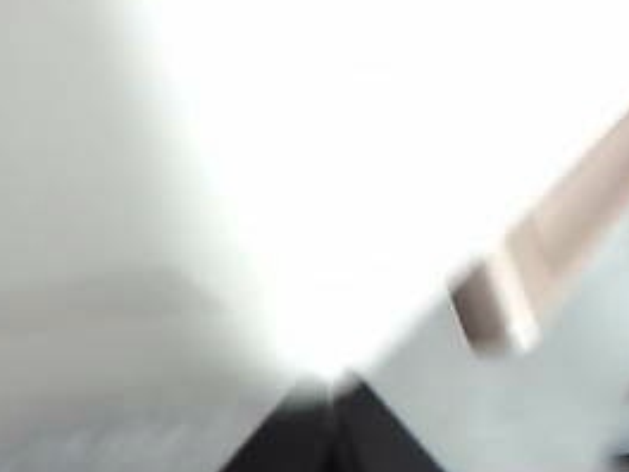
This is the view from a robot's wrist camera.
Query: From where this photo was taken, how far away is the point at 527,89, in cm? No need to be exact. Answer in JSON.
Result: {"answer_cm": 16}
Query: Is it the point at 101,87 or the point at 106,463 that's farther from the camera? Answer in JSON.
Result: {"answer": "point at 106,463"}
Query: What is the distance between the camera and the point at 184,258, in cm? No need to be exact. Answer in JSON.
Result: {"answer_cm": 11}
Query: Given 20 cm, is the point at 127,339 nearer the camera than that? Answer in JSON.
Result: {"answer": true}
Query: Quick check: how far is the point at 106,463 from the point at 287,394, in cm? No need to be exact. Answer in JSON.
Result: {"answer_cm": 26}
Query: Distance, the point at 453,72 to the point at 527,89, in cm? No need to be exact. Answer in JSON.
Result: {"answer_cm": 2}
